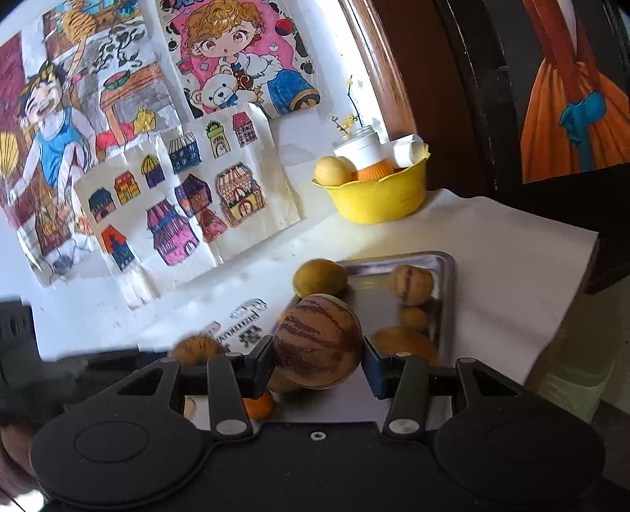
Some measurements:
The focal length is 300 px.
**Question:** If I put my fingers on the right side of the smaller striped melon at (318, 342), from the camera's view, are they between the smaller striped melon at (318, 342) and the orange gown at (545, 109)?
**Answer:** Yes

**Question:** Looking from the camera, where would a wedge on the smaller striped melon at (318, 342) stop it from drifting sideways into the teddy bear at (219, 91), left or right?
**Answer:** Left

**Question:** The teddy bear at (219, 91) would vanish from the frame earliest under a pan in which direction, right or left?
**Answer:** Right

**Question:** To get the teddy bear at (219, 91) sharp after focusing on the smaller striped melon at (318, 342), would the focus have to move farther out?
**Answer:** Yes

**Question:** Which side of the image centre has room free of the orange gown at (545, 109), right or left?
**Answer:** Left

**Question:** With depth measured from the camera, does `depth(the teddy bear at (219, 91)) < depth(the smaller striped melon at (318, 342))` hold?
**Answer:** No

